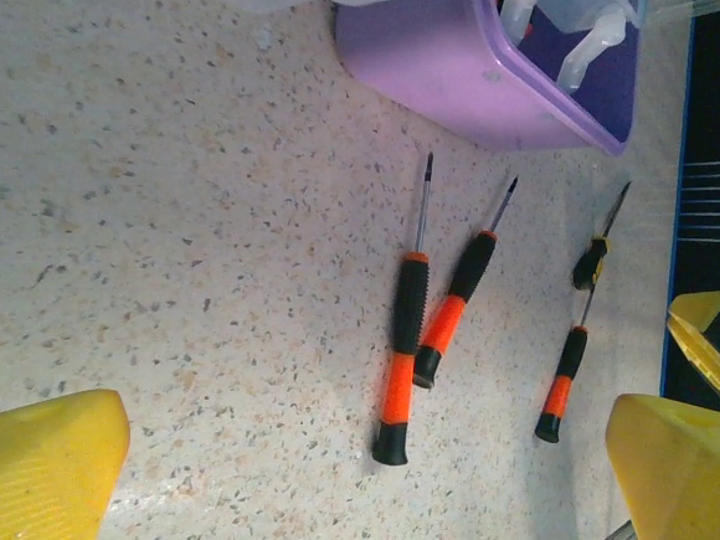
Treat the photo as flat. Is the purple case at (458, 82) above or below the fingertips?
In the photo, the purple case at (458, 82) is above the fingertips.
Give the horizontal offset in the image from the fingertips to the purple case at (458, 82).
Roughly 3.3 cm right.
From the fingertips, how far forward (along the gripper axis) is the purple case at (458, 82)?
About 11.8 cm, forward only.
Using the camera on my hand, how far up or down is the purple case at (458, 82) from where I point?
A correction of 4.4 cm up.
